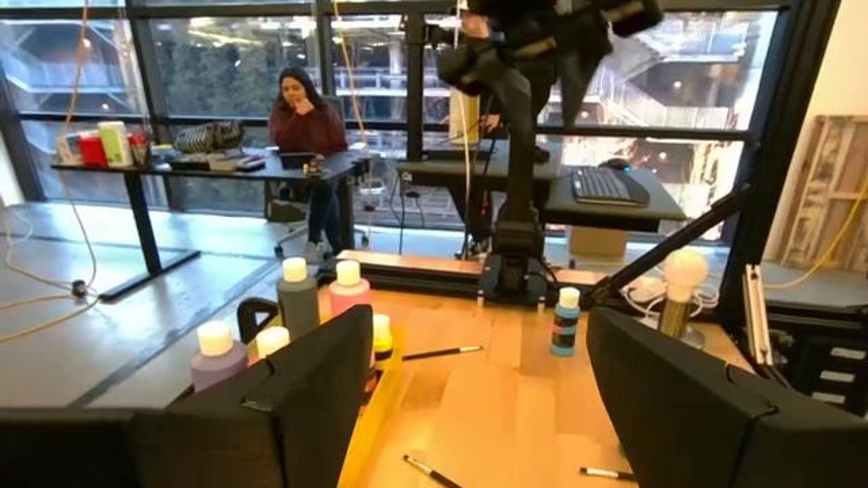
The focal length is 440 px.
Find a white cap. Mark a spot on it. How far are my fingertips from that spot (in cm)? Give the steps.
Where the fingertips would meet: at (478, 325), depth ≈ 11.0 cm
White cap: at (214, 334), depth ≈ 38.9 cm
Forward = object depth - fingertip depth = 38.9 - 11.0 = 27.9 cm
Right of the fingertips ≈ -20.9 cm
Down from the fingertips ≈ 5.7 cm
Distance = sqrt(forward^2 + right^2 + down^2) = sqrt(27.9^2 + (-20.9)^2 + 5.7^2) = 35.3 cm
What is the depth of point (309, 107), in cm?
245.2
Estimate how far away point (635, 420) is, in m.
0.084
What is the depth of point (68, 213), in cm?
391.4
